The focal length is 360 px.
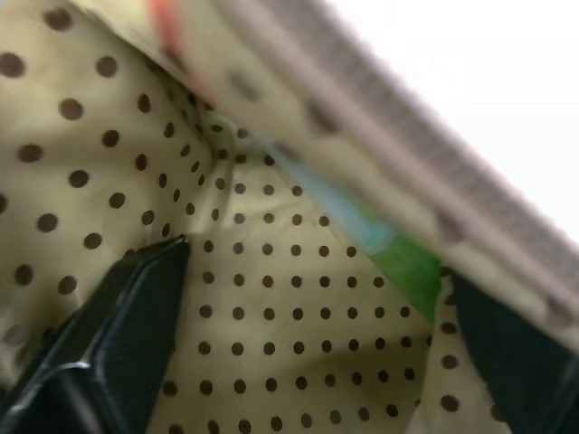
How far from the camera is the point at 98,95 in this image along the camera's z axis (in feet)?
0.237

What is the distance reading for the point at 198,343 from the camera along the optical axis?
102mm

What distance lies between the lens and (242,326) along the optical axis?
4.27 inches

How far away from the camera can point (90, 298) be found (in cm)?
7.0

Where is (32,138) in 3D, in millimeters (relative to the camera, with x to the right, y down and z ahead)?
(-48, -15, 67)

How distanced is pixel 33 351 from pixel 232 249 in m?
0.060

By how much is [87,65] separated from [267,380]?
0.093 meters

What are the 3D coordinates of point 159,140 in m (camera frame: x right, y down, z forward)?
(-0.031, -0.019, 0.087)

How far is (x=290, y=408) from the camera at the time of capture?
10.4 centimetres

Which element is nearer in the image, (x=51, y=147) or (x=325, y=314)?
(x=51, y=147)

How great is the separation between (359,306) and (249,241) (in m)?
0.043

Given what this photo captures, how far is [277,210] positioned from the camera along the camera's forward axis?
0.120 meters

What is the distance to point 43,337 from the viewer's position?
0.228 feet

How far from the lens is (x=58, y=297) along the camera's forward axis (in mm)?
72

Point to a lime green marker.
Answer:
(412, 264)

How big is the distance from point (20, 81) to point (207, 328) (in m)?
0.075

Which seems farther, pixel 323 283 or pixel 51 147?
pixel 323 283
